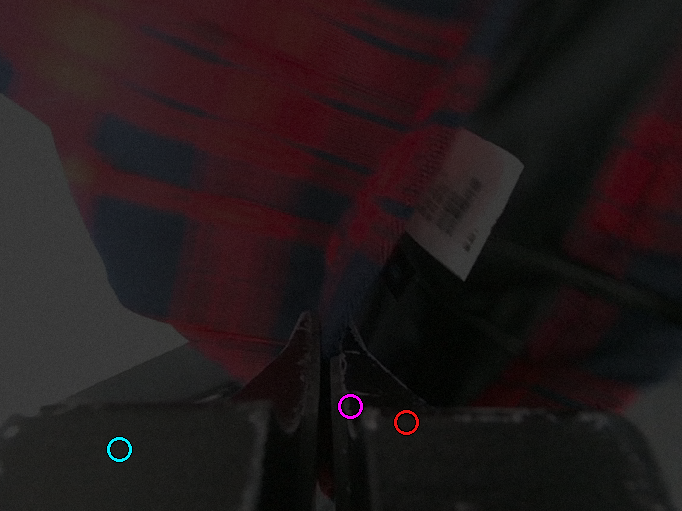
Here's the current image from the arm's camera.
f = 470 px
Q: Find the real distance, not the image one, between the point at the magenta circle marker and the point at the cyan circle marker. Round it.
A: 5 centimeters
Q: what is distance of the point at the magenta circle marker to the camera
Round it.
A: 8 centimeters
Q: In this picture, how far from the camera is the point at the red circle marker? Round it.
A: 3 centimeters
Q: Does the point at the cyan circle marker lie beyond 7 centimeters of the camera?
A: no
